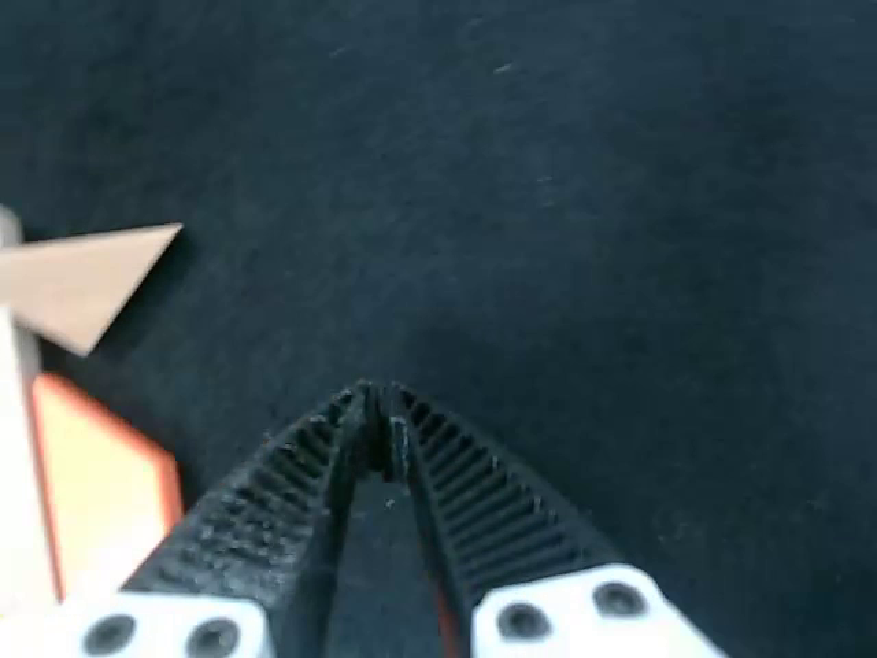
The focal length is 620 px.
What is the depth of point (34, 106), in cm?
15.6
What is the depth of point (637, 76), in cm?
16.4
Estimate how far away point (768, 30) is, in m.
0.17
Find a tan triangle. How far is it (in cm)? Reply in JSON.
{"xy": [82, 281], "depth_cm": 14.8}
